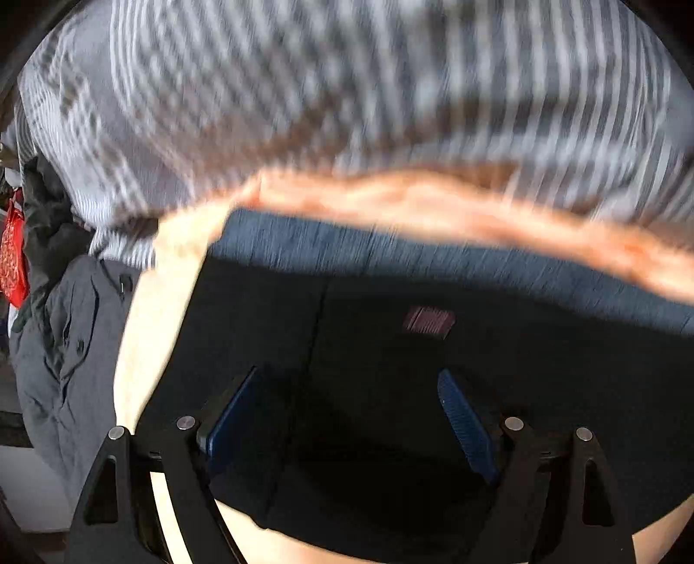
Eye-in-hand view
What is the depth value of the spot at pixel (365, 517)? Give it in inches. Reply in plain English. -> The camera sees the spot at pixel (365, 517) at a depth of 3.7 inches.
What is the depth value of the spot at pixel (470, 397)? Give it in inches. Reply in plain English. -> The camera sees the spot at pixel (470, 397) at a depth of 3.4 inches.
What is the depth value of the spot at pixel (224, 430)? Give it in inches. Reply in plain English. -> The camera sees the spot at pixel (224, 430) at a depth of 3.0 inches.
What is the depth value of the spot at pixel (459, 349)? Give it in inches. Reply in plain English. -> The camera sees the spot at pixel (459, 349) at a depth of 4.7 inches.
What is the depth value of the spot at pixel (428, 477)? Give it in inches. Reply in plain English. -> The camera sees the spot at pixel (428, 477) at a depth of 3.9 inches.
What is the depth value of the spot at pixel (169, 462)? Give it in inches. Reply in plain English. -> The camera sees the spot at pixel (169, 462) at a depth of 2.0 inches.
